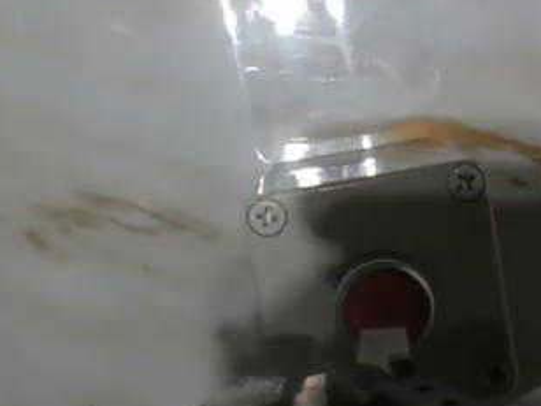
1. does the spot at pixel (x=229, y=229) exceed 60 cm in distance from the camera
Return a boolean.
False
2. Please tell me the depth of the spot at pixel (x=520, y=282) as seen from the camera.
The z-distance from the camera to the spot at pixel (x=520, y=282) is 31.8 cm.
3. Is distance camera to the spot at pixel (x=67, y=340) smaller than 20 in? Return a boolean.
True
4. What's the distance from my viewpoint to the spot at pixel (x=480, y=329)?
The distance from the camera to the spot at pixel (x=480, y=329) is 23.4 cm.
